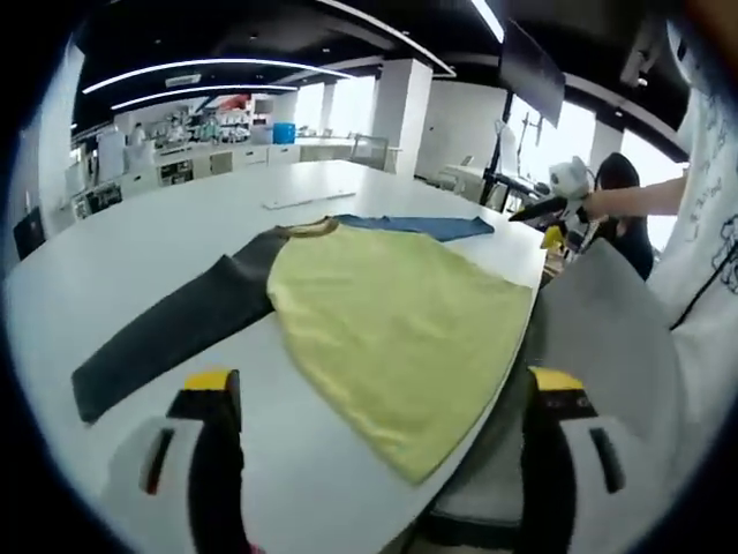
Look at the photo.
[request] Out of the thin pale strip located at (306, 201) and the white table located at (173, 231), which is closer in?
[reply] The white table.
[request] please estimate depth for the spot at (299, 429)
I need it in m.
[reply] About 0.160m.
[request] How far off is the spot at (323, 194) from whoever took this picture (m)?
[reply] About 0.683m.
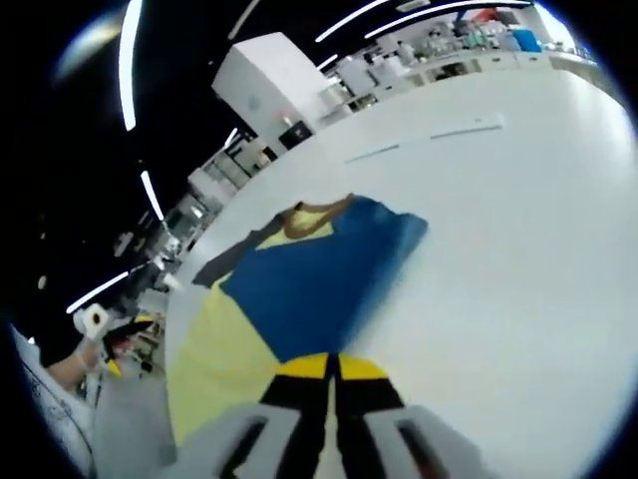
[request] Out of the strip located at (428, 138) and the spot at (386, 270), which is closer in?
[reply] The spot at (386, 270).
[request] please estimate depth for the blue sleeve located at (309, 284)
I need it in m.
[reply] About 0.184m.
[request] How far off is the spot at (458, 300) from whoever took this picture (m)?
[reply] About 0.105m.
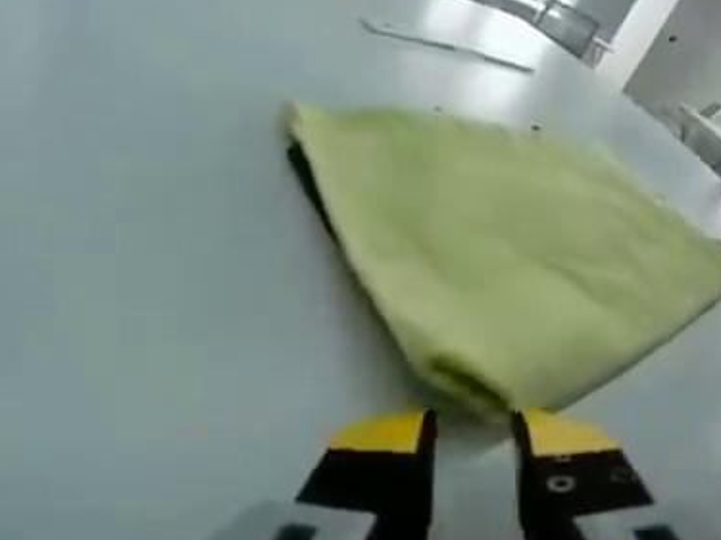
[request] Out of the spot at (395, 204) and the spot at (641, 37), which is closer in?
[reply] The spot at (395, 204).
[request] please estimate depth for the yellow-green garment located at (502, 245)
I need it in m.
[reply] About 0.207m.
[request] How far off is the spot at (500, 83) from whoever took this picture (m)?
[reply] About 0.425m.
